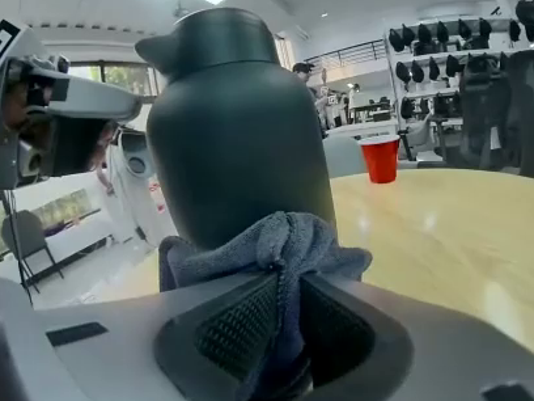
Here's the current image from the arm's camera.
> How wide do my fingers need to spread to hold the red cup? A rough figure will do.
Probably around 0.06 m.
> How far does the camera sit from the red cup? A rough figure will do.
Around 0.31 m.
